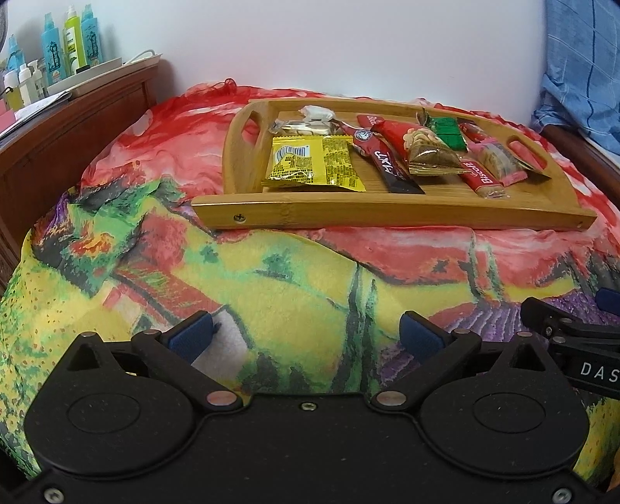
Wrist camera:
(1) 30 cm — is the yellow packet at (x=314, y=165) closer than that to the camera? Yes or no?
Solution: yes
